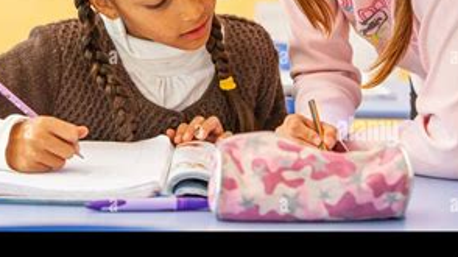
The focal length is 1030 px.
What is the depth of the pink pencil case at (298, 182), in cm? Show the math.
Edge pixels: (211, 177), (412, 177)
Actual size across the view ≈ 14.2 cm
Size in the image = 412 − 211 = 201 px
Depth = focal length × actual size / size in the image = 1030 × 14.2 / 201 = 72.8 cm
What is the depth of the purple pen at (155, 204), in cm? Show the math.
Edge pixels: (86, 206), (208, 203)
Actual size across the view ≈ 8.8 cm
Size in the image = √((208 − 86)² + (206 − 203)²) = 122 px
Depth = focal length × actual size / size in the image = 1030 × 8.8 / 122 = 74.3 cm
